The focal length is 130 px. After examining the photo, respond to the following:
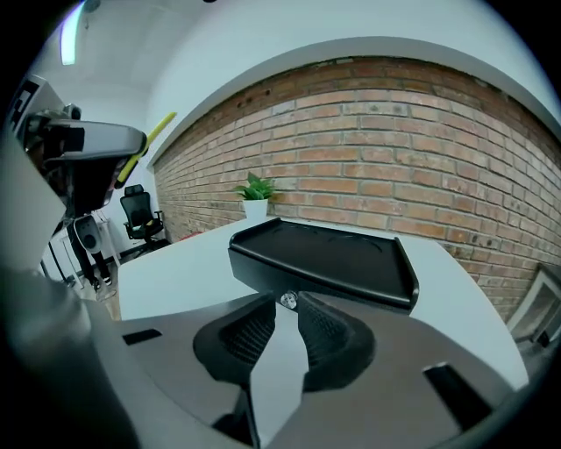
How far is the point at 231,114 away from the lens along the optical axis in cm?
64.6

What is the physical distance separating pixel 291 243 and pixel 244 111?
2.626 feet

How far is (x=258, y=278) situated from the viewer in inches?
7.17

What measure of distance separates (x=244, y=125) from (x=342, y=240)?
772 mm

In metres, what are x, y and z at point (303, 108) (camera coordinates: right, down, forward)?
(0.096, -0.487, 0.451)

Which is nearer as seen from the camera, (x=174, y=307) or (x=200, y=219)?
(x=174, y=307)

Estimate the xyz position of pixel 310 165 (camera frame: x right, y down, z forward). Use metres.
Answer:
(0.121, -0.237, 0.506)

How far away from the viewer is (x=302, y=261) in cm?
15.6

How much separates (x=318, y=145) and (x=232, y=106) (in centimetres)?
62.2

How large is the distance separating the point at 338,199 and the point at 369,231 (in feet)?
0.560

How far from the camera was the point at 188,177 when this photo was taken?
1088 millimetres

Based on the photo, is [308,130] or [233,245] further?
[308,130]

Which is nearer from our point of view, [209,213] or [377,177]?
[377,177]

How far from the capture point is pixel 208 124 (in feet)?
2.554

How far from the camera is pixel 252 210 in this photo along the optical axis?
0.552m

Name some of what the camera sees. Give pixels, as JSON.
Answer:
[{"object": "small silver knob", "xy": [287, 301]}]

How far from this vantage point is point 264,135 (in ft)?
1.896

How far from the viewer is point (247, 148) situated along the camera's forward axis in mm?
650
